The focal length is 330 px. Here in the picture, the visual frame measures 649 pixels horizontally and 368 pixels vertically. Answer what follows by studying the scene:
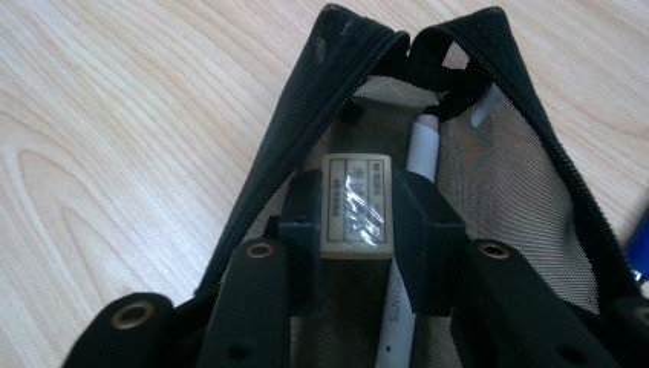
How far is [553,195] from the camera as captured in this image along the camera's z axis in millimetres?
150

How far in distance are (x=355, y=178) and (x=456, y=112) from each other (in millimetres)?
71

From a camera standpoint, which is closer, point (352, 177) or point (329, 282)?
point (352, 177)

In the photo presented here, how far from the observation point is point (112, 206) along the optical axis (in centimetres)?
15.3

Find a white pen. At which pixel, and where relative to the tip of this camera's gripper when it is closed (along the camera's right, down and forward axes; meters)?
[420,149], offset (0.034, -0.022, 0.036)

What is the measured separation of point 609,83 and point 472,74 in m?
0.10

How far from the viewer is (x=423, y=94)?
0.17 meters

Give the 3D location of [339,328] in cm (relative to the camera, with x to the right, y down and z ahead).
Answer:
(0.6, 6.0, 13.7)

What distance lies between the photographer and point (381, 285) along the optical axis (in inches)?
5.57

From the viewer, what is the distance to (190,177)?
0.16m

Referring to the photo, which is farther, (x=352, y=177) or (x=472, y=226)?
(x=472, y=226)

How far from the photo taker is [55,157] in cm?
16.0

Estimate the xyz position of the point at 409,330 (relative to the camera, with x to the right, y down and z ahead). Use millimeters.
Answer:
(33, 57, 129)

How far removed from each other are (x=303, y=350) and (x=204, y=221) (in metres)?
0.07

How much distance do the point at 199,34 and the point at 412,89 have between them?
0.381 feet

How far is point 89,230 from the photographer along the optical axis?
151 millimetres

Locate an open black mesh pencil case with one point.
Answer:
[492, 175]

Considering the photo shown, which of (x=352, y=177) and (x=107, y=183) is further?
(x=107, y=183)

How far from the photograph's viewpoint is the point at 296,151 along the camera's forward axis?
0.283 feet

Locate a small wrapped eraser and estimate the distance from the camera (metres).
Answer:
[355,201], 0.106 metres
